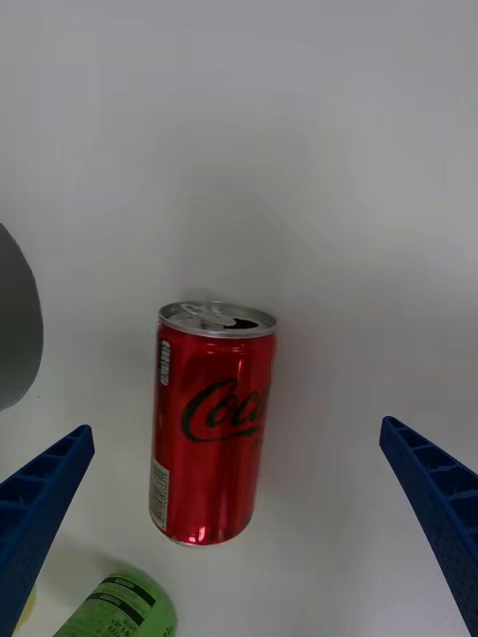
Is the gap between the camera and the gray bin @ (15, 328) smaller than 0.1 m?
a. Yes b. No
b
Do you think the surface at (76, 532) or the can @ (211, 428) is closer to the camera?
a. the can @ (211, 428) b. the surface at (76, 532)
a
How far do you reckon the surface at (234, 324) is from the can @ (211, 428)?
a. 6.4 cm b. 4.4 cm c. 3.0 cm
b
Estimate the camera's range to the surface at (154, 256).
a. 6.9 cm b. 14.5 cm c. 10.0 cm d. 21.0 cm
d
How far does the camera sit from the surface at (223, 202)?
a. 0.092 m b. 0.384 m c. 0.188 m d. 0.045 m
c
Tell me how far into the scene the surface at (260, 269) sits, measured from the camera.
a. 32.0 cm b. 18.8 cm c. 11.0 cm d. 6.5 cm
b
